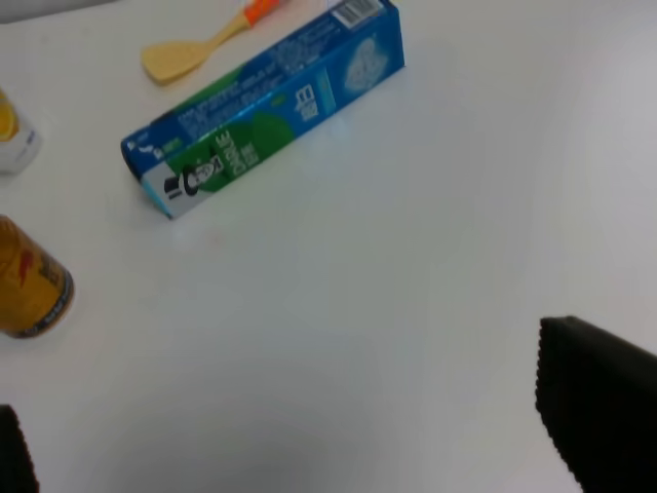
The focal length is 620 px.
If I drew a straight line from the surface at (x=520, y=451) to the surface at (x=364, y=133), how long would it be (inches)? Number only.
11.0
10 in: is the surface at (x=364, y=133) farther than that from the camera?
Yes.
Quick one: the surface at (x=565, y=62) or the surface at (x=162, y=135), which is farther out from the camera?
surface at (x=565, y=62)
